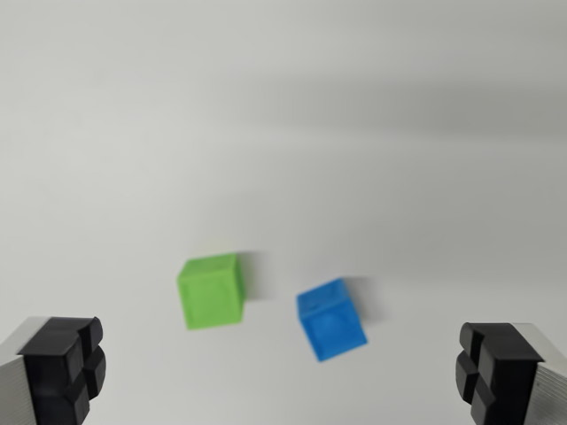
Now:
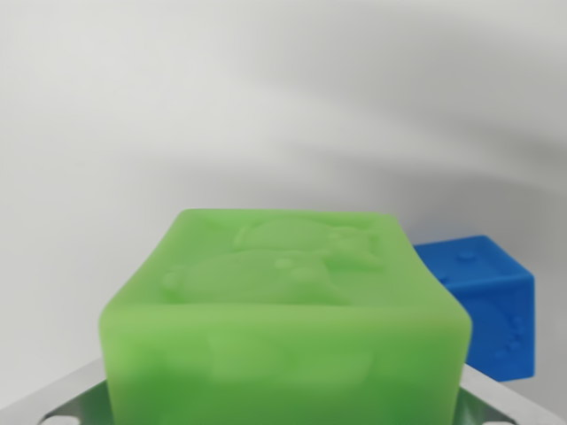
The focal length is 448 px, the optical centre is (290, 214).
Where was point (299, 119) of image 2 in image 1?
[235, 245]
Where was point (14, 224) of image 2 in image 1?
[112, 328]
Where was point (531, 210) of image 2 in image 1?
[358, 259]
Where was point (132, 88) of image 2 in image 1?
[155, 252]
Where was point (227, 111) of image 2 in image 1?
[201, 250]
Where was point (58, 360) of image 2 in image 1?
[147, 392]
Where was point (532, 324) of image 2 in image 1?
[357, 317]
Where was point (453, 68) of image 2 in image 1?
[298, 207]
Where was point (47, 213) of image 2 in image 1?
[127, 318]
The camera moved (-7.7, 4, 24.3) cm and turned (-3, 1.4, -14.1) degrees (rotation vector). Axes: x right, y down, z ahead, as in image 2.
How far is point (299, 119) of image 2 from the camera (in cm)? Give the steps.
In image 1: (235, 245)
Lens distortion: small
Corrected for the turn = (235, 245) rotated by (3, -1.4, 14.1) degrees = (221, 206)
Shift in y = 206 - 119 = 87 px
Pixels from centre = 206 - 214 = -8 px
Depth = (focal length * move down - pixels from centre * move ahead) / shift = (448 * 4 - (-8) * 24.3) / 87 = (1792 - (-194.4)) / 87 = 1986.4 / 87 = 22.8 cm
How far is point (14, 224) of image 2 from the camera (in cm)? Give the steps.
In image 1: (112, 328)
Lens distortion: small
Corrected for the turn = (112, 328) rotated by (3, -1.4, 14.1) degrees = (81, 257)
Shift in x = 81 - 14 = 67 px
Pixels from centre = 81 - 290 = -209 px
Depth = (focal length * move right - pixels from centre * move ahead) / shift = (448 * (-7.7) - (-209) * 24.3) / 67 = (-3449.6 - (-5078.7)) / 67 = 1629.1 / 67 = 24.3 cm
